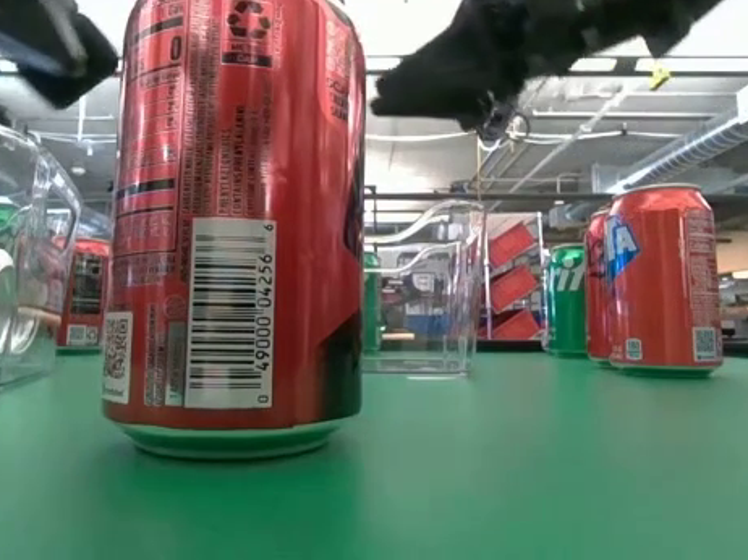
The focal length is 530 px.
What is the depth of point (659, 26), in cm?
36.5
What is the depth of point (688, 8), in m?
0.36
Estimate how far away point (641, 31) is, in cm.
36.5
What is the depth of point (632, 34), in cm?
36.4
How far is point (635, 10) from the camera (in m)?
0.35
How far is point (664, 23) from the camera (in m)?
0.36
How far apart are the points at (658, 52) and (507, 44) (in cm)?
14.2
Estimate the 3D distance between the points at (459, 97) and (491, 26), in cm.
7.5
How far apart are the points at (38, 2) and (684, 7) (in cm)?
39.0
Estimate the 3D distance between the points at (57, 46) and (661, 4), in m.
0.37
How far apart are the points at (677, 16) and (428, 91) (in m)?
0.18
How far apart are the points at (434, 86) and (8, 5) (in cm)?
23.5
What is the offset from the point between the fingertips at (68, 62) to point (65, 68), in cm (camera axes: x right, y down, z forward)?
-0.2, 0.3, 0.0
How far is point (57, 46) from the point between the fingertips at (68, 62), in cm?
0.8
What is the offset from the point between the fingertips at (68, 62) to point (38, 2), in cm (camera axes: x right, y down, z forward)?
-1.4, -2.9, -0.3
